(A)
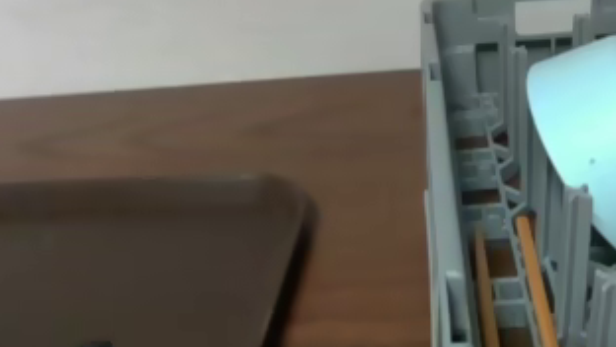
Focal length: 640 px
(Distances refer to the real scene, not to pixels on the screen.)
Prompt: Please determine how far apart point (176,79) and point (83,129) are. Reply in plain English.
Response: The vector from point (176,79) to point (83,129) has a length of 9.8cm.

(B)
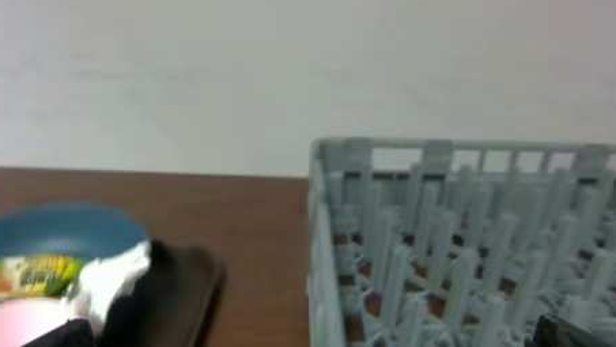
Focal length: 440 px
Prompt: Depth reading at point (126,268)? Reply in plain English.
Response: The distance between the camera and point (126,268) comes out to 33.4cm.

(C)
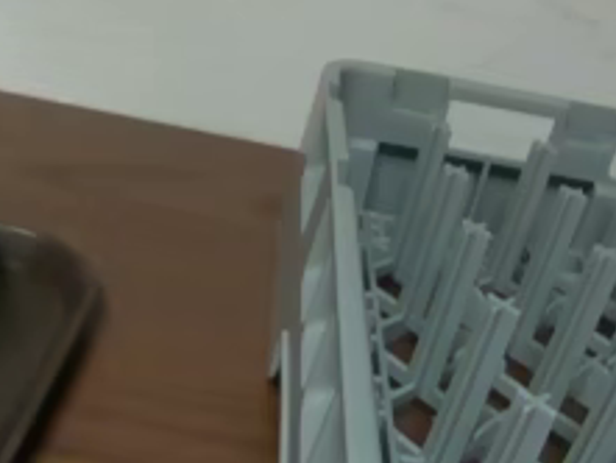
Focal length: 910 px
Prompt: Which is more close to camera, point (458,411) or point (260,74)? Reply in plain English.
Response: Of point (458,411) and point (260,74), the lower depth value goes to point (458,411).

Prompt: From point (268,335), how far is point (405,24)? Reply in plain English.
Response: Straight-line distance, point (268,335) to point (405,24): 24.4cm.

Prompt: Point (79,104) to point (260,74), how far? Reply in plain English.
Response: From point (79,104) to point (260,74) it is 12.8cm.

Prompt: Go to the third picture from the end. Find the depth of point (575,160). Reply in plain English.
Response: In camera coordinates, point (575,160) has a depth of 26.7cm.

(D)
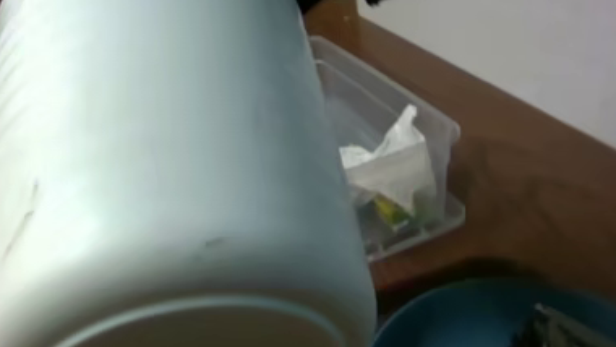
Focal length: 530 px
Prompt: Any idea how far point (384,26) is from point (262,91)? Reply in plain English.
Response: The real-world distance between point (384,26) and point (262,91) is approximately 93.2cm.

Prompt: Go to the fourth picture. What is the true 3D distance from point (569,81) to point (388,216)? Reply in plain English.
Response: A straight line from point (569,81) to point (388,216) would be 27.5cm long.

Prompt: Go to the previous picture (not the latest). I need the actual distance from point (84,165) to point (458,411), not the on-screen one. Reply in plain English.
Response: Point (458,411) lies at a distance from point (84,165) of about 29.8cm.

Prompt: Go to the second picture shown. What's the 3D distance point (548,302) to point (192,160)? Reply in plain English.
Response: Measured point to point, point (548,302) and point (192,160) are 46.9cm apart.

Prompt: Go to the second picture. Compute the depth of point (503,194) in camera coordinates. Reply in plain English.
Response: Looking through the camera, point (503,194) is about 50.3cm away.

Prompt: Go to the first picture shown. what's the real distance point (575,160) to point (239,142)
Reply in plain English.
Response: distance from point (575,160) to point (239,142) is roughly 32.3cm

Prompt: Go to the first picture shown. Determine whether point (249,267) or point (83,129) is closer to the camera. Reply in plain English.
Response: Depth-wise, of point (249,267) and point (83,129), the nearer is point (249,267).

